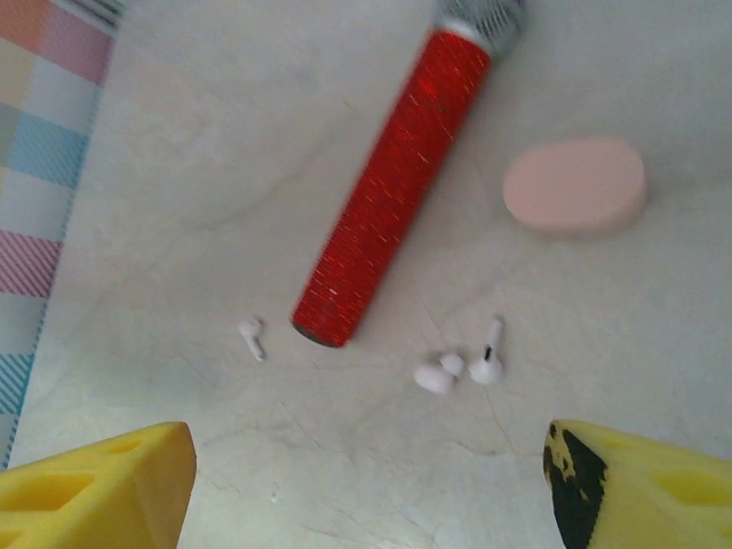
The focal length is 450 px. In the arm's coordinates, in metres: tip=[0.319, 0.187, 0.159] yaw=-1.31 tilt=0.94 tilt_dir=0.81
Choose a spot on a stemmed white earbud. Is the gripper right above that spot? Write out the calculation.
Stemmed white earbud: at (486, 371)
Where the gripper would land: (553, 426)
Offset right in the image ≈ -0.025 m
Offset up in the image ≈ 0.026 m
Image right, in the arm's axes = (cos(yaw), sin(yaw)) = (cos(-1.31), sin(-1.31)) = (0.258, -0.966)
Image up, in the arm's axes = (-sin(yaw), cos(yaw)) = (0.966, 0.258)
Move = offset right × image right + offset up × image up = -0.025 × (0.258, -0.966) + 0.026 × (0.966, 0.258) = (0.019, 0.031) m
Target = tip + move = (0.319, 0.187) + (0.019, 0.031) = (0.338, 0.218) m
Distance to move = √(0.019² + 0.031²) = 0.036 m
Lined up (within 0.02 m)? 0.036 ≥ 0.02, so no
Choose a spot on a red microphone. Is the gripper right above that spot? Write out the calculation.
Red microphone: at (474, 31)
Where the gripper would land: (553, 426)
Offset right in the image ≈ -0.002 m
Offset up in the image ≈ 0.193 m
Image right, in the arm's axes = (cos(yaw), sin(yaw)) = (cos(-1.31), sin(-1.31)) = (0.258, -0.966)
Image up, in the arm's axes = (-sin(yaw), cos(yaw)) = (0.966, 0.258)
Move = offset right × image right + offset up × image up = -0.002 × (0.258, -0.966) + 0.193 × (0.966, 0.258) = (0.186, 0.052) m
Target = tip + move = (0.319, 0.187) + (0.186, 0.052) = (0.505, 0.239) m
Distance to move = √(0.186² + 0.052²) = 0.193 m
Lined up (within 0.02 m)? 0.193 ≥ 0.02, so no
